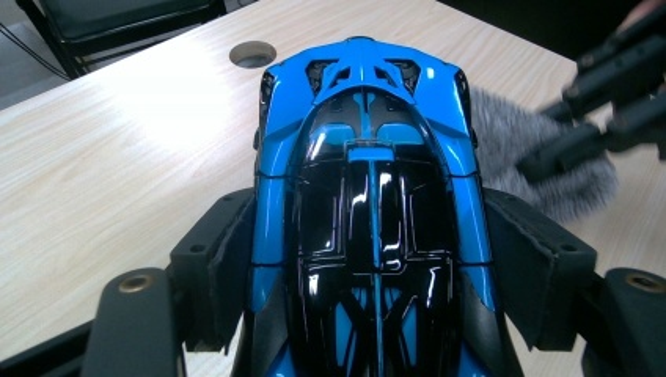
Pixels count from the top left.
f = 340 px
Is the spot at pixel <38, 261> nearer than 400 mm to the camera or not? Yes
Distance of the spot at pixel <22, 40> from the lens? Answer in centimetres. Its depth is about 107.0 cm.
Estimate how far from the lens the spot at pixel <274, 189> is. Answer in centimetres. I'd estimate 8.7 cm.
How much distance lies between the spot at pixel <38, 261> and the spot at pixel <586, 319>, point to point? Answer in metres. My estimate is 0.288 m.
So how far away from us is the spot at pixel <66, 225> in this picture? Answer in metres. About 0.236 m.
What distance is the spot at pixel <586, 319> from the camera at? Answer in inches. Approximately 2.4 in.
